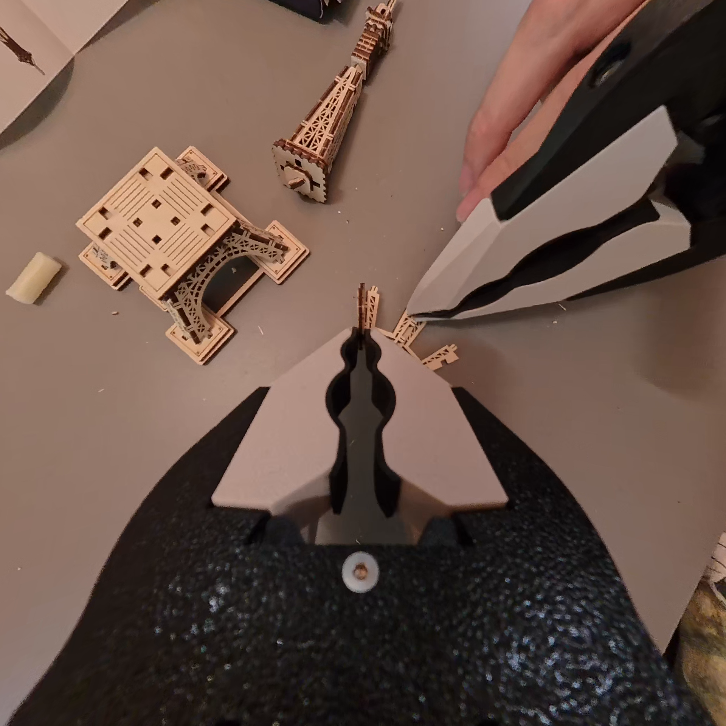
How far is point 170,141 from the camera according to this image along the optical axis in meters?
0.17

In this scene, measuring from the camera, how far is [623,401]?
17.3cm

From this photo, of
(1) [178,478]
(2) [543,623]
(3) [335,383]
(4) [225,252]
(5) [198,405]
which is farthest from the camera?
(5) [198,405]

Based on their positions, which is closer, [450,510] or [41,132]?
[450,510]

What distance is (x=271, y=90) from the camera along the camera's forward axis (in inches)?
6.67

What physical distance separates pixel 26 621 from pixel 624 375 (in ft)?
1.11

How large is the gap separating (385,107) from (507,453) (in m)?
0.20

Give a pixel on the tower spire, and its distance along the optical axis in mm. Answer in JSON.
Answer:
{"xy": [334, 114], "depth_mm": 152}

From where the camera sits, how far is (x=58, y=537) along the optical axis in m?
0.15

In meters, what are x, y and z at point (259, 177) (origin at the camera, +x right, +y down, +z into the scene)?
(-0.057, -0.102, 0.167)

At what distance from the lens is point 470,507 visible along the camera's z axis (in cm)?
6.4

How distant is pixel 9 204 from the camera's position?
158 mm

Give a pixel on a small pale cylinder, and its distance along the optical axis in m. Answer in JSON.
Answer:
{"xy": [33, 276], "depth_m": 0.150}

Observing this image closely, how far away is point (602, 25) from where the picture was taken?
0.08 meters

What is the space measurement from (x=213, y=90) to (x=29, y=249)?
5.07 inches

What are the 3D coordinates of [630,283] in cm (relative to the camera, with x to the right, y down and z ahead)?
(10.7, -3.2, 12.2)

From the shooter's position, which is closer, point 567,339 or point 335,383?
point 335,383

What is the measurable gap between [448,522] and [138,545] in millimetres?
59

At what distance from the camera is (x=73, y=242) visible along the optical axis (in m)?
0.16
